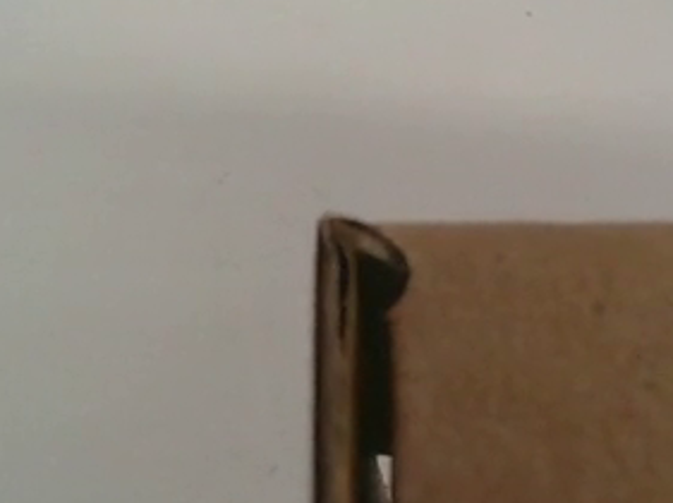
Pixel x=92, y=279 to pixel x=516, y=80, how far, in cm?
about 20.9 centimetres

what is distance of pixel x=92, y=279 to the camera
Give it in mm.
about 298 millimetres

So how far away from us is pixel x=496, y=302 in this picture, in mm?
about 65 millimetres

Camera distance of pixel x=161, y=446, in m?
about 0.276 metres

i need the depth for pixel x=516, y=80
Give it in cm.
about 41.0 centimetres

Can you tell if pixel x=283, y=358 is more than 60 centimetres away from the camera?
no

